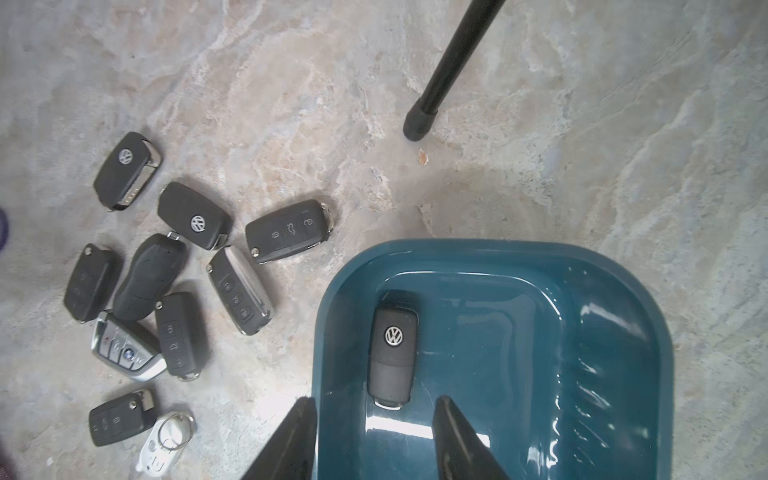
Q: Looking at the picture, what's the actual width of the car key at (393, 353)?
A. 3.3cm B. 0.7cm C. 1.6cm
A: A
